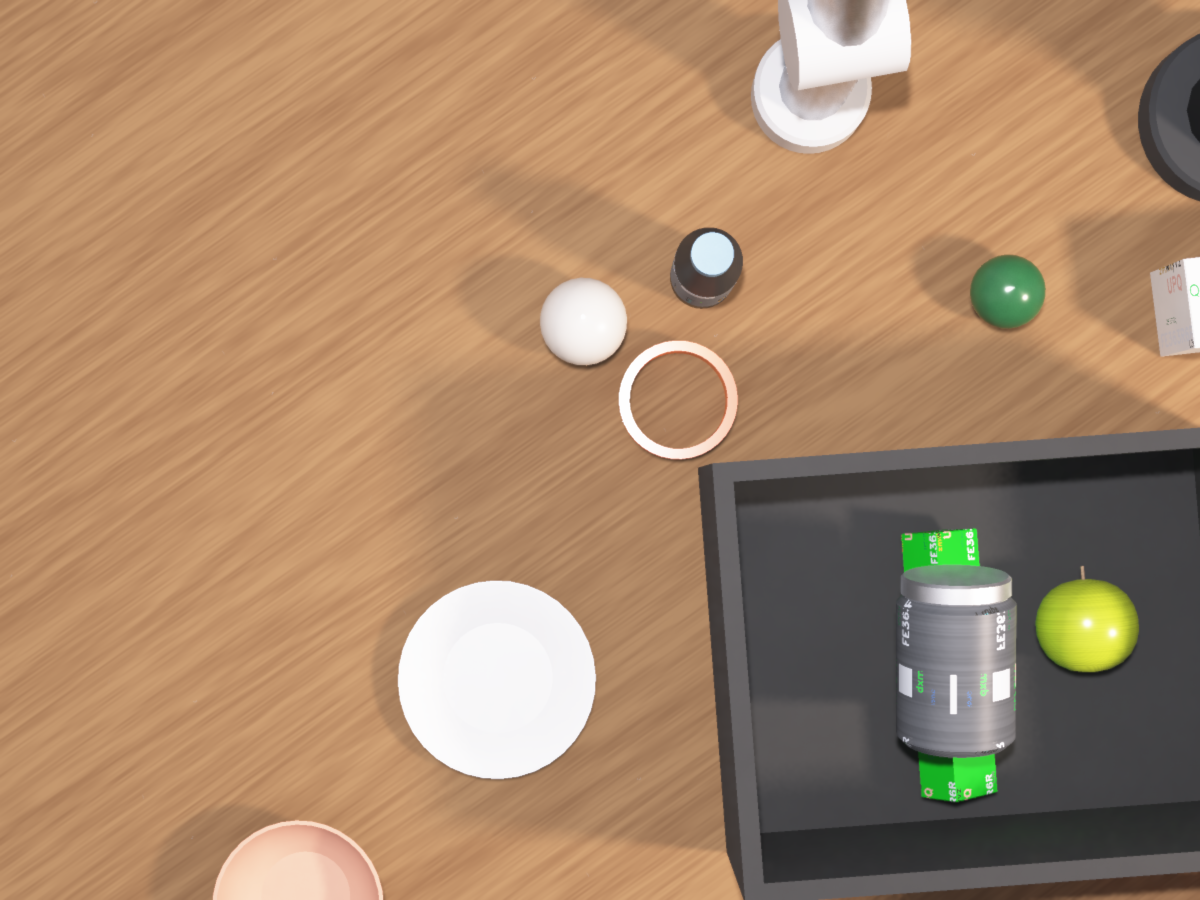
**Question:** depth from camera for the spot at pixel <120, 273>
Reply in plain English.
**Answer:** Estimated at 4.3 ft.

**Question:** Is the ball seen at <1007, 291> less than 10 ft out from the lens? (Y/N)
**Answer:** Y

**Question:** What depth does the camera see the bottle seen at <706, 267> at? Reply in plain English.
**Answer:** Depth: 3.9 ft.

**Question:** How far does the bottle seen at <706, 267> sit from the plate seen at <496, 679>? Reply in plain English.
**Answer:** I'd say 1.2 ft.

